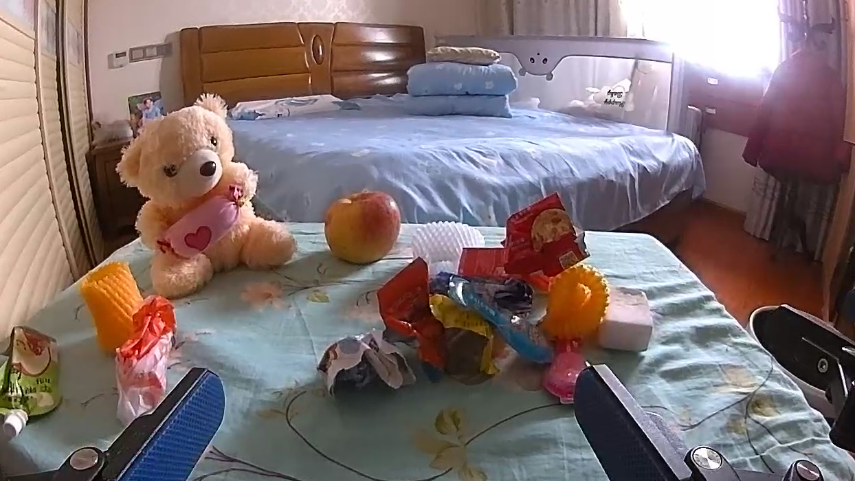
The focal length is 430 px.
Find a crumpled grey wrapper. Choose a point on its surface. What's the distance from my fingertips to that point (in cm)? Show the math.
Where the fingertips would meet: at (395, 359), depth ≈ 13.1 cm
Crumpled grey wrapper: at (365, 364), depth ≈ 29.4 cm
Ahead = object depth - fingertip depth = 29.4 - 13.1 = 16.3 cm
Right of the fingertips ≈ -2.1 cm
Down from the fingertips ≈ 4.8 cm
Distance = √(ahead² + right² + down²) = √(16.3² + (-2.1)² + 4.8²) = 17.1 cm
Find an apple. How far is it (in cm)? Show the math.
Location: (363, 227)
Edge pixels: (325, 236), (401, 219)
Apparent size = √((401 - 325)² + (236 - 219)²) = 78 px
True size ≈ 9.3 cm
Distance = focal length · true size / apparent size = 430 · 9.3 / 78 = 51.3 cm
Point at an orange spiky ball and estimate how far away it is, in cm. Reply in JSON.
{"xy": [579, 299], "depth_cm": 33.6}
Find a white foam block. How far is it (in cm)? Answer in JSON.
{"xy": [627, 319], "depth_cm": 32.9}
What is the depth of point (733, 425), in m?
0.228
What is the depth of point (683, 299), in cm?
39.8
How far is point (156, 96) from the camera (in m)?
1.929
